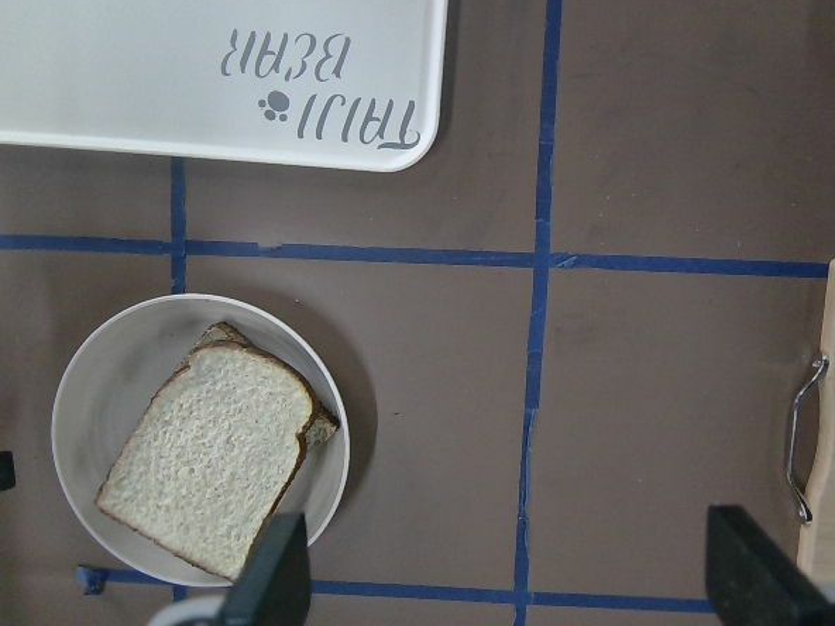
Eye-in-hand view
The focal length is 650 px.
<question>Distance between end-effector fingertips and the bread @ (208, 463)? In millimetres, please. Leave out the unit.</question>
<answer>336</answer>
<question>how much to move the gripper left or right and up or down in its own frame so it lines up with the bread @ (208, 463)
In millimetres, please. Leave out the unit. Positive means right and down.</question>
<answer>[-178, 85]</answer>
